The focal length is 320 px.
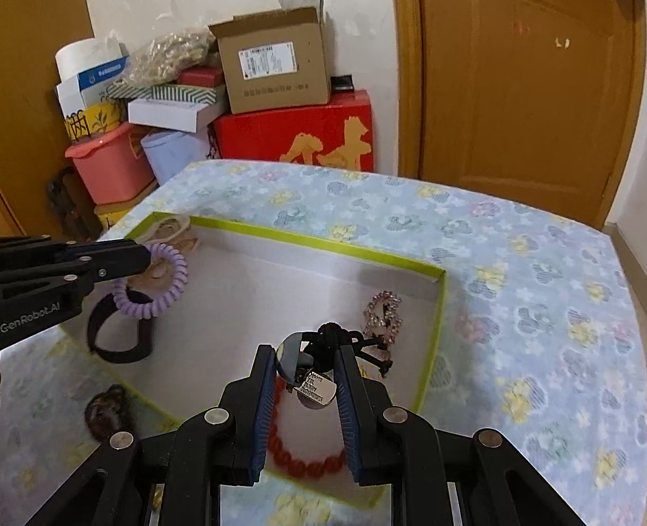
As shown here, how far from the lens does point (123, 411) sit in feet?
0.521

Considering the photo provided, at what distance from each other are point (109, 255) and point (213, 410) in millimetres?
125

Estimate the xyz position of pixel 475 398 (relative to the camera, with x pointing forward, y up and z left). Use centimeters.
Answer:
(16.1, -8.0, -9.3)

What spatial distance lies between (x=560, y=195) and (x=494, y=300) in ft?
3.339

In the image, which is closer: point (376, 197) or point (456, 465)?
point (456, 465)

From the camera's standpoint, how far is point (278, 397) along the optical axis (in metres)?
0.170

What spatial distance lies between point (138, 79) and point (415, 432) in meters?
0.804

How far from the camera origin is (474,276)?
232 millimetres

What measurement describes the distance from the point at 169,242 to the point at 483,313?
253mm

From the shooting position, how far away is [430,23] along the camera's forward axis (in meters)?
0.593

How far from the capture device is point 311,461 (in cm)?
14.1

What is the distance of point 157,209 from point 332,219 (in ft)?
0.741

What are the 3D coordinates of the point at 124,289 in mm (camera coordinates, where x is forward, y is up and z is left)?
(162, -15, 120)

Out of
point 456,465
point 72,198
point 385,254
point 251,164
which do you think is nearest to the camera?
point 456,465

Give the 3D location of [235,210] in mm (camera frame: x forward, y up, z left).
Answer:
(327, 57, 94)

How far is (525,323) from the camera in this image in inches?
7.66

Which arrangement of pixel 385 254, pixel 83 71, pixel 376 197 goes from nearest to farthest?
pixel 385 254 < pixel 376 197 < pixel 83 71

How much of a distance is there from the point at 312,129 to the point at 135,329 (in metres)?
0.644

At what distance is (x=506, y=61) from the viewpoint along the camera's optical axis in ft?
2.037

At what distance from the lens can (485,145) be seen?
32.04 inches

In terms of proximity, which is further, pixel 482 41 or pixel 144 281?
pixel 482 41

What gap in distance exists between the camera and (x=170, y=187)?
0.395m

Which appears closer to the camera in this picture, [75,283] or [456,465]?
[456,465]
